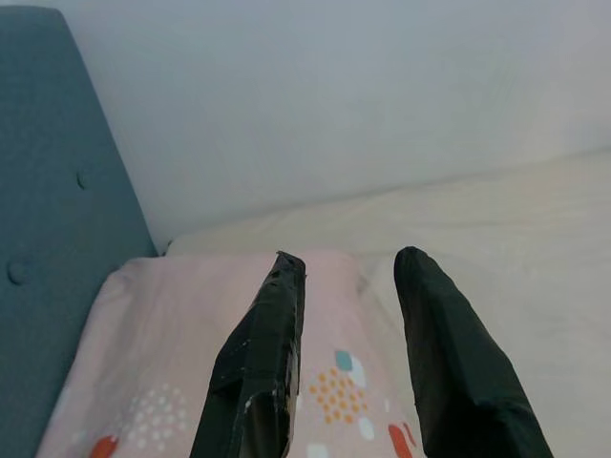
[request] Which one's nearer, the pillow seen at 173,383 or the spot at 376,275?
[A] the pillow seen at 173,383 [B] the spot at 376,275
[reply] A
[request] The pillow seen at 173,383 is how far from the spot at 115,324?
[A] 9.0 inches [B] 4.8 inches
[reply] B
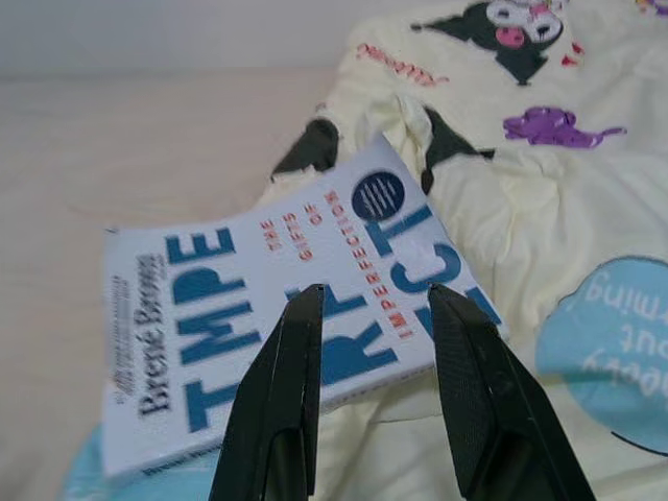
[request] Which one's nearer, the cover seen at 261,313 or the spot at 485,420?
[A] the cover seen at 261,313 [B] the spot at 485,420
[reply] B
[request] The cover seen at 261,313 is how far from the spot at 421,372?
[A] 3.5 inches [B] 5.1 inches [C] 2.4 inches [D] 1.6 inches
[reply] A
